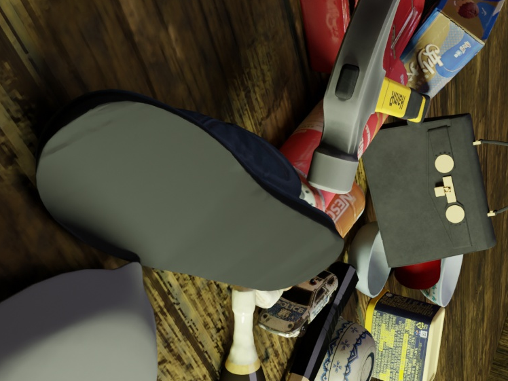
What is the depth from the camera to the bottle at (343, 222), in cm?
62.3
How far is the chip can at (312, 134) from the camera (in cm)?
63.1
